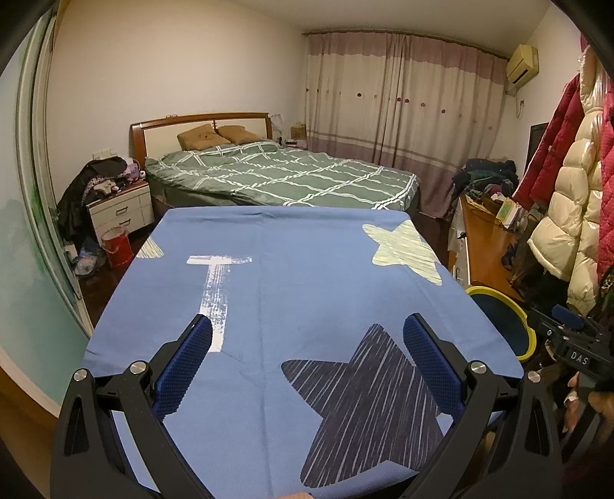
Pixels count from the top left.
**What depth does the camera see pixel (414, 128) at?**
about 252.6 cm

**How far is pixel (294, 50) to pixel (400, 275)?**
about 390.1 cm

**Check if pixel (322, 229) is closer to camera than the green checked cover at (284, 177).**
yep

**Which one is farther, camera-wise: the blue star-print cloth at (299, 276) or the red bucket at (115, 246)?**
the red bucket

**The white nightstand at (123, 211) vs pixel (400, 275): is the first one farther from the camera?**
yep

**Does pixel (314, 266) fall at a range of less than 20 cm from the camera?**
nope

